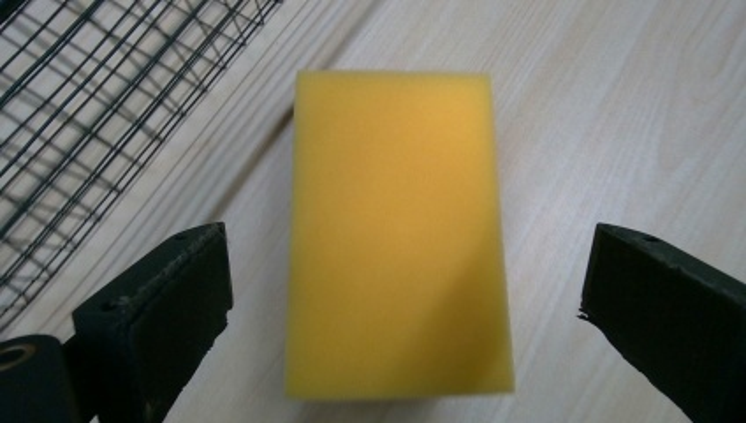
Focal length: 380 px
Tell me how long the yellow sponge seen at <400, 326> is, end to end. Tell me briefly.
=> It's about 106 mm long.
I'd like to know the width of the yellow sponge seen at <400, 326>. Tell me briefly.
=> Close to 68 mm.
